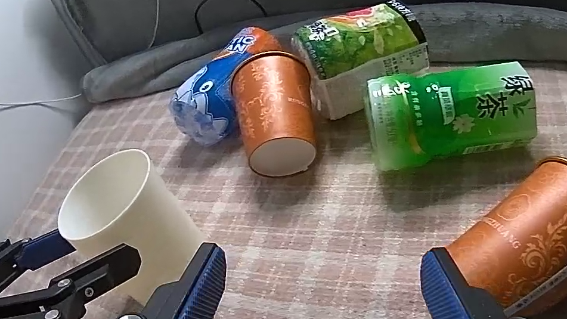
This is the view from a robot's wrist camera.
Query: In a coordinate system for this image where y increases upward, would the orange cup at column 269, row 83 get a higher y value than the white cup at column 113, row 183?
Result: yes
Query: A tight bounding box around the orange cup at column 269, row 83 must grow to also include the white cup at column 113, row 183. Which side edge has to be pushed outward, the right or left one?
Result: left
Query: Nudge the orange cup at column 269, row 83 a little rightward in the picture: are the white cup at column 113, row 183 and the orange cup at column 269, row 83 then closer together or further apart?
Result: further apart
